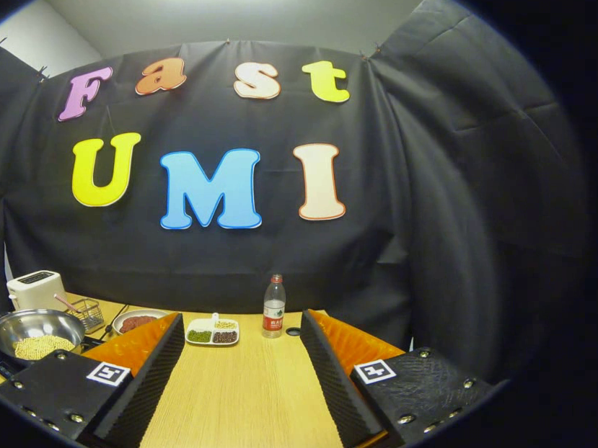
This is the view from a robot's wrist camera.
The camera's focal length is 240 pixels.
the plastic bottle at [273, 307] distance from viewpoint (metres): 0.605
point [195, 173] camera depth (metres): 0.713
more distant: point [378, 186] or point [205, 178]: point [378, 186]
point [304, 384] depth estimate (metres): 0.405
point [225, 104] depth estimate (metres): 0.725
